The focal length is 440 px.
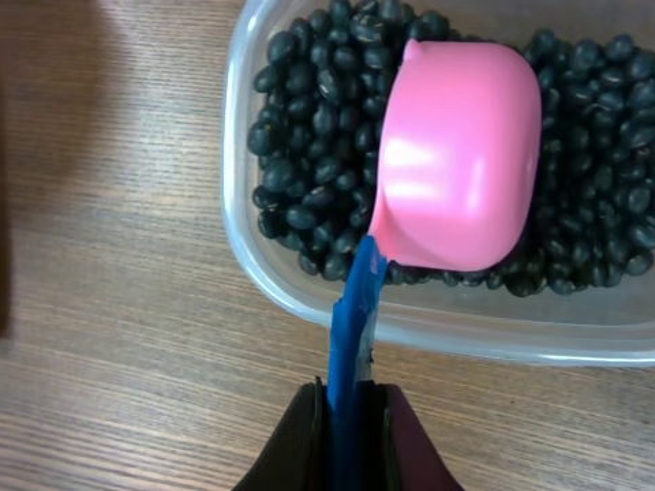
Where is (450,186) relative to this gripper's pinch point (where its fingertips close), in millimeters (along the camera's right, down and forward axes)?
(28, -50, 21)

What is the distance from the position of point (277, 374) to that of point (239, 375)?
0.068 ft

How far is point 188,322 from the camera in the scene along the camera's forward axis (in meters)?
0.232

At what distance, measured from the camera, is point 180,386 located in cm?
23.8

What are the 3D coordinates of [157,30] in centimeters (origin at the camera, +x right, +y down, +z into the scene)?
(-8.1, -10.4, 21.6)

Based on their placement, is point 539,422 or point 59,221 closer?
point 539,422

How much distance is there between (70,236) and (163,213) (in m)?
0.057

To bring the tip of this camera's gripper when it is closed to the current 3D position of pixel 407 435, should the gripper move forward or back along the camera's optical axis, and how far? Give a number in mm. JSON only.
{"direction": "back", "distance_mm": 26}

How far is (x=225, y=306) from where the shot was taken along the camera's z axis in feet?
0.740

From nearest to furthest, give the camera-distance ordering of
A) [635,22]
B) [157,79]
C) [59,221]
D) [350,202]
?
[350,202], [635,22], [157,79], [59,221]

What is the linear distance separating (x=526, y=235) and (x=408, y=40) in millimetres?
79

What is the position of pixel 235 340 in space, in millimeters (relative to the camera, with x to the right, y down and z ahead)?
(-46, 48, 227)

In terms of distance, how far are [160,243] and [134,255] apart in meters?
0.017

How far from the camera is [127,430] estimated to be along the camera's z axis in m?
0.249

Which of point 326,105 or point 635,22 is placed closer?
point 326,105

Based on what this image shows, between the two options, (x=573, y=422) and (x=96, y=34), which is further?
(x=96, y=34)

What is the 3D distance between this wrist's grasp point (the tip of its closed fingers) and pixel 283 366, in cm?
13.3

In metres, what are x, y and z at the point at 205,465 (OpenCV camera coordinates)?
(-0.065, 0.118, 0.240)

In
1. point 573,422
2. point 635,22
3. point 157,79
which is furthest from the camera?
point 157,79

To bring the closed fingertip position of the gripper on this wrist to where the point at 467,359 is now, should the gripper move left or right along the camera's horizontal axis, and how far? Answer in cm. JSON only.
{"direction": "right", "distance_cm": 5.9}

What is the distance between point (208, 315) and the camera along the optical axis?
0.750ft

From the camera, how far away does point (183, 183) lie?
8.78 inches

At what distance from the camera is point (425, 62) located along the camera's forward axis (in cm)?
12.0

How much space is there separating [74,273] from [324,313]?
0.172 metres

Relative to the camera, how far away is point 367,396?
0.083 meters

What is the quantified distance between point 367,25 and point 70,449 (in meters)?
0.275

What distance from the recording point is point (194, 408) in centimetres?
23.7
